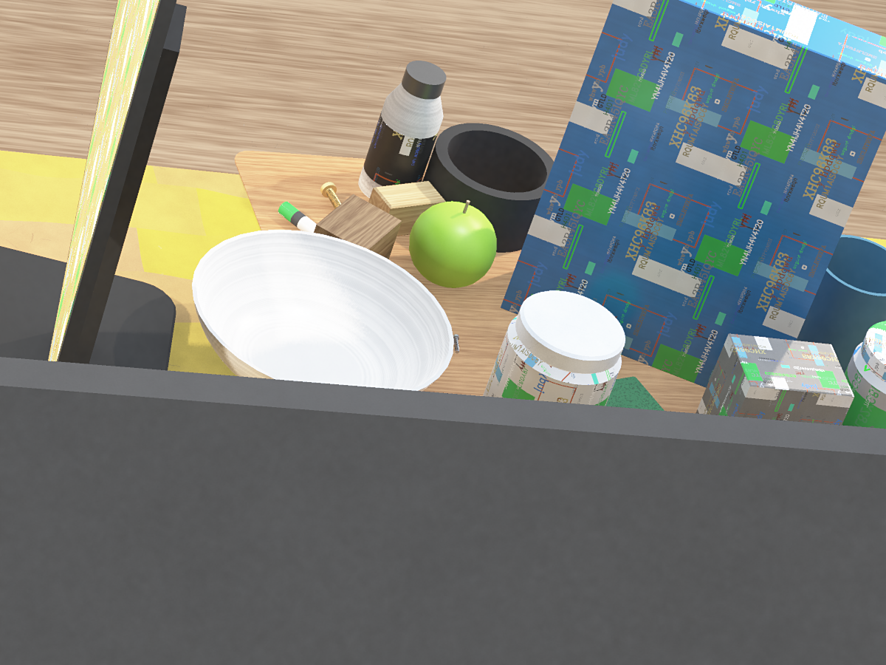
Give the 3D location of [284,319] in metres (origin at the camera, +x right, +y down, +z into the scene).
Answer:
(-0.109, -0.009, 2.579)

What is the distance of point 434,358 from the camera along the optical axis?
2.538 meters

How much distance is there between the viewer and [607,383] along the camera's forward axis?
8.094 feet

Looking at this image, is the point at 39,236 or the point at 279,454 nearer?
the point at 279,454

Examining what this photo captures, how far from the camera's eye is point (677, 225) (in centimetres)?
260.2

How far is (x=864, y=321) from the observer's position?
8.829ft

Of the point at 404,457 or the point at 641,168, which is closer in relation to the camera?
the point at 404,457

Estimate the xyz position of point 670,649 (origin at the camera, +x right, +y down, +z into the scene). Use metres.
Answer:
(0.110, 0.154, 1.818)

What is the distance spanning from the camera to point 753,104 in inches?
99.91

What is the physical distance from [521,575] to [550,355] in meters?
0.690

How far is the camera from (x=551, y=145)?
4365 mm

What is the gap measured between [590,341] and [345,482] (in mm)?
774

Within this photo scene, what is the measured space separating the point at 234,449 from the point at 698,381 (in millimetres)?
1031

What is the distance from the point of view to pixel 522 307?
8.103ft

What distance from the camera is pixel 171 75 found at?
2303 millimetres

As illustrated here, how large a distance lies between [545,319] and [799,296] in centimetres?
23.2

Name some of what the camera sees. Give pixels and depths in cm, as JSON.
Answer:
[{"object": "bowl", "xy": [319, 312], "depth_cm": 258.9}]
